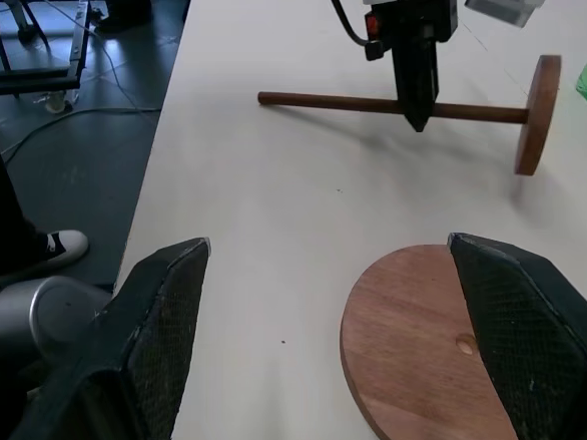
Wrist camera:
<question>What depth would a depth sensor at the camera report for the spot at pixel [407, 191]? Reply in plain English.</question>
<answer>The spot at pixel [407, 191] has a depth from the camera of 315 millimetres.</answer>
<question>If I'm looking through this camera, how far away is the spot at pixel [436, 103]? Reply in plain English.</question>
<answer>From where the picture was taken, the spot at pixel [436, 103] is about 318 millimetres away.</answer>
<question>Looking at this photo, is the spot at pixel [364, 297] or the spot at pixel [440, 438] farther from where the picture was taken? Reply in plain English.</question>
<answer>When the spot at pixel [364, 297] and the spot at pixel [440, 438] are compared by camera distance, the farther is the spot at pixel [364, 297].</answer>
<question>Could you estimate how far the spot at pixel [247, 397] is from the camera? Reply in plain English.</question>
<answer>Relative to the camera, the spot at pixel [247, 397] sits at a depth of 208 millimetres.</answer>
<question>The spot at pixel [275, 97]: less than 210 millimetres from camera? Yes or no?</question>
<answer>no</answer>
<question>How far does the spot at pixel [61, 252] lie from the point of view of this shot? Reply in plain English.</question>
<answer>The spot at pixel [61, 252] is at a depth of 1033 millimetres.</answer>
<question>How far does the spot at pixel [364, 297] sit from the spot at pixel [436, 103]? Reply in plain English.</question>
<answer>The actual distance between the spot at pixel [436, 103] and the spot at pixel [364, 297] is close to 177 millimetres.</answer>
